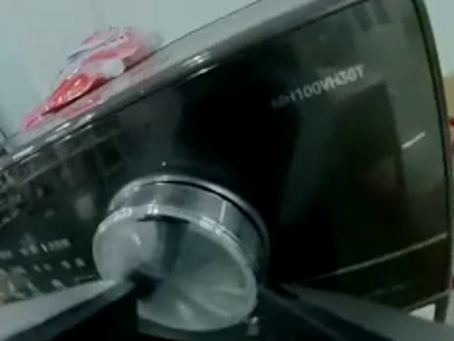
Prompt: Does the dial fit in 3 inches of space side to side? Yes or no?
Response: Yes

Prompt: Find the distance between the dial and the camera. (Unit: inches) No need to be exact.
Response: 4 inches

